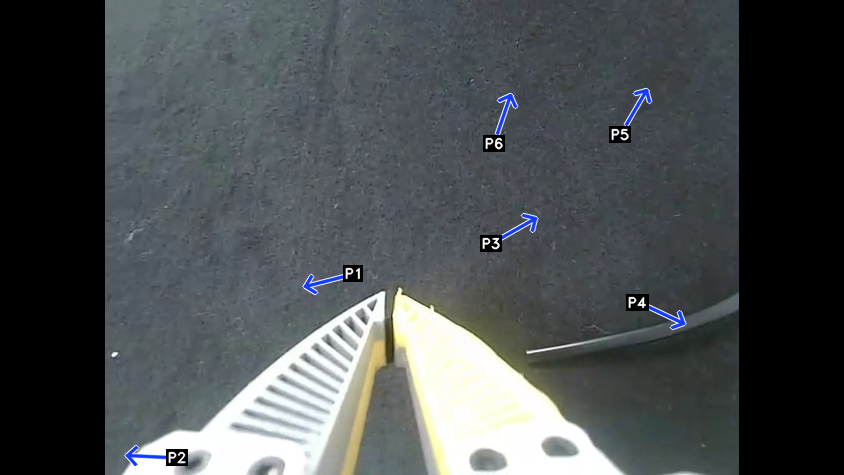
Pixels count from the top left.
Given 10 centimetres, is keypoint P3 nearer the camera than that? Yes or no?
No
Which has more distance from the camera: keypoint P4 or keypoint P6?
keypoint P6
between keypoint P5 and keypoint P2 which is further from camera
keypoint P5
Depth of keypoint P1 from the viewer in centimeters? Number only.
18.0
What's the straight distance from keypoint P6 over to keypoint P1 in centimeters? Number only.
12.2
